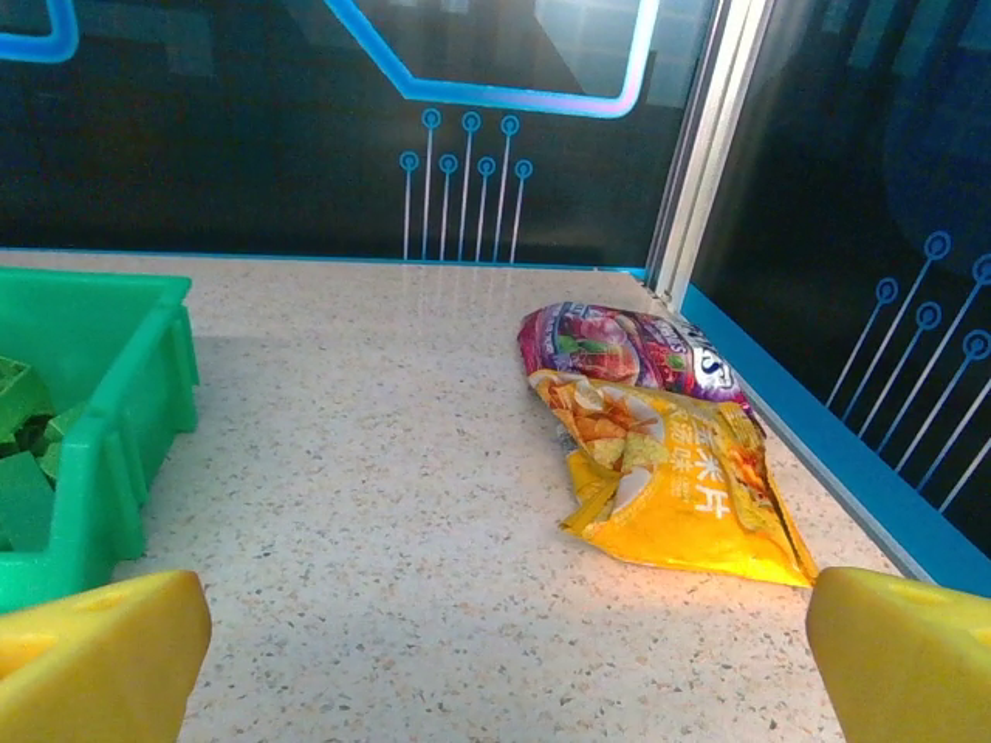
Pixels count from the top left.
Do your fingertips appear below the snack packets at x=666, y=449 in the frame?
Yes
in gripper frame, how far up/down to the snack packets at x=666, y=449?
9.2cm down
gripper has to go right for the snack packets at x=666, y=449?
Yes
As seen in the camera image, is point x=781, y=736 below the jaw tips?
Yes
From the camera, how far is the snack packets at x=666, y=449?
29.8cm
